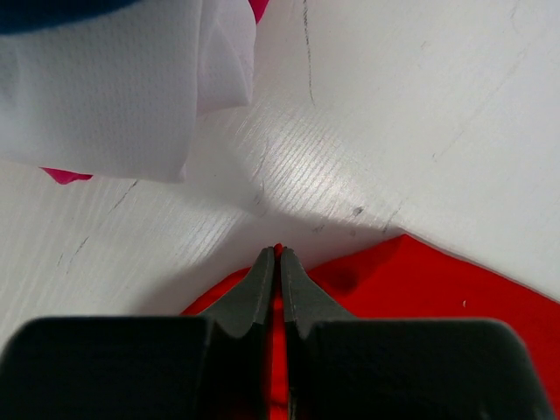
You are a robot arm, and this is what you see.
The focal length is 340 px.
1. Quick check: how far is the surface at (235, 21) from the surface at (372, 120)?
83 mm.
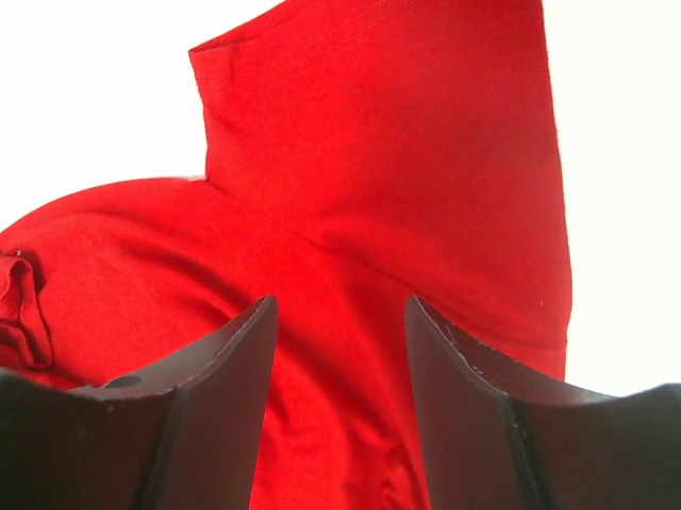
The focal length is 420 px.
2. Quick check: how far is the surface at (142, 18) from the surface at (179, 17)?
28 mm.
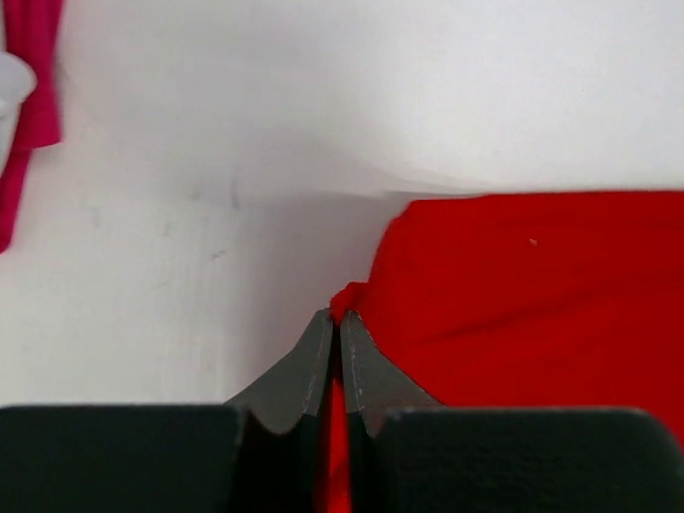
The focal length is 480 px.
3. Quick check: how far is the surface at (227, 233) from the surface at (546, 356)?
178 mm.
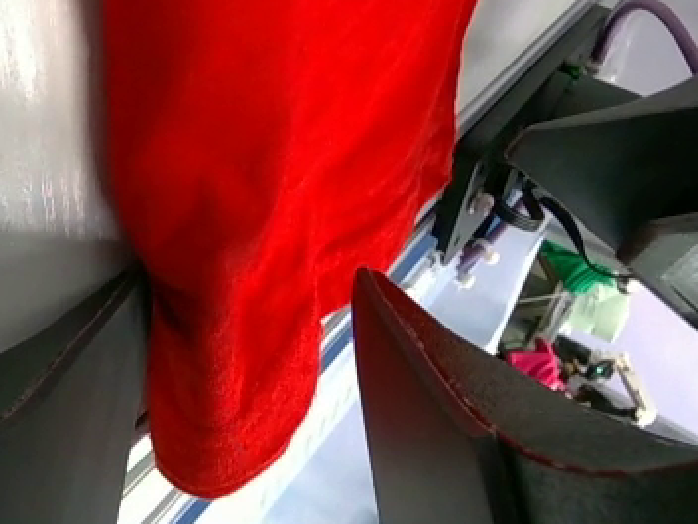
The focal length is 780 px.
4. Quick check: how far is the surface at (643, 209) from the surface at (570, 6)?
176 mm.
